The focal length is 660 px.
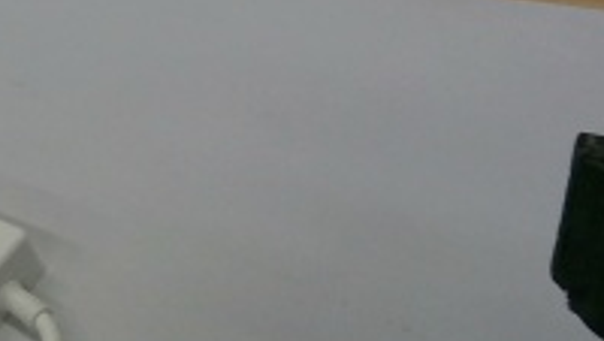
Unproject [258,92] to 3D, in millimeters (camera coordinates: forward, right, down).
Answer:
(343, -24, -41)

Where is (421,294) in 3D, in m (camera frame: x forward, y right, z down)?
(0.254, 0.042, 0.044)

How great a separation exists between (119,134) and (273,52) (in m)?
0.100

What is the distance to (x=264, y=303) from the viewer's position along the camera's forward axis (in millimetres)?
251

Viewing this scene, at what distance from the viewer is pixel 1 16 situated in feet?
1.351

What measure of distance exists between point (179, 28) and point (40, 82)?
90 mm

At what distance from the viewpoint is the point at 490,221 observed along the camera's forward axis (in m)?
0.277

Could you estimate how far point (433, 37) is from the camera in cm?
37.2

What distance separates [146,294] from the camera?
0.254 meters

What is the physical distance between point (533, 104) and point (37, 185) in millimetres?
237

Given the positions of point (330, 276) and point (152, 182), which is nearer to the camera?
point (330, 276)

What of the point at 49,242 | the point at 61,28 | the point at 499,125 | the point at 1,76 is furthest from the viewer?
the point at 61,28

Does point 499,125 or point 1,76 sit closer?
point 499,125

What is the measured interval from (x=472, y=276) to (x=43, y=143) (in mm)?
208

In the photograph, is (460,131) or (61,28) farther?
(61,28)

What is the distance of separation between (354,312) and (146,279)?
3.20 inches

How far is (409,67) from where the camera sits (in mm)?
353

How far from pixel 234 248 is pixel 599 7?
281mm

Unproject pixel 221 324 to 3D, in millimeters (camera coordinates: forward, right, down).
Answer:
(245, -30, 56)

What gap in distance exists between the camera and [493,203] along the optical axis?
284 mm

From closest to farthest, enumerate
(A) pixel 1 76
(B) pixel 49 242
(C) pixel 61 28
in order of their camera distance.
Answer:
1. (B) pixel 49 242
2. (A) pixel 1 76
3. (C) pixel 61 28

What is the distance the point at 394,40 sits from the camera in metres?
0.371

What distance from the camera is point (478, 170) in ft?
0.978
